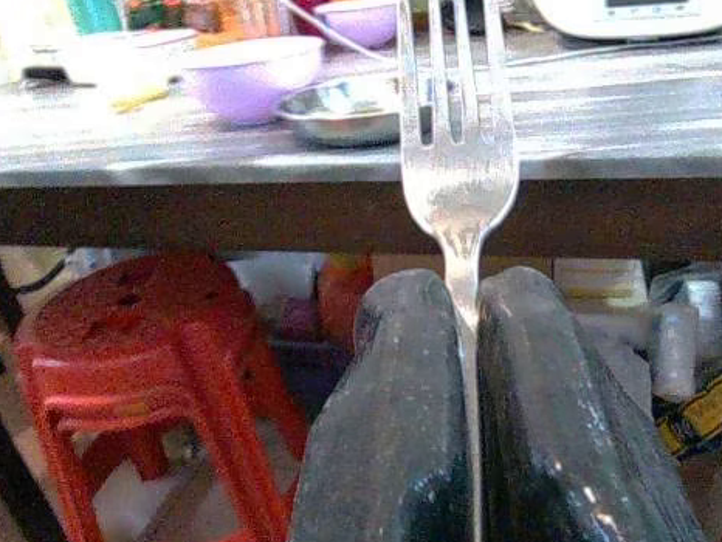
What's the depth of the surface at (165, 268) in this frame? Depth: 36.9in.
what is distance of the surface at (558, 0) to the camera Approximately 29.2in.
The silver fork near (454, 138) vs the surface at (505, 445): is the first one farther from the camera? Yes.
depth from camera for the surface at (676, 13) 27.1in from the camera.
How far off is the surface at (375, 315) from whoever took this picture? About 3.4in.
depth of the surface at (253, 445) Roughly 33.8in.
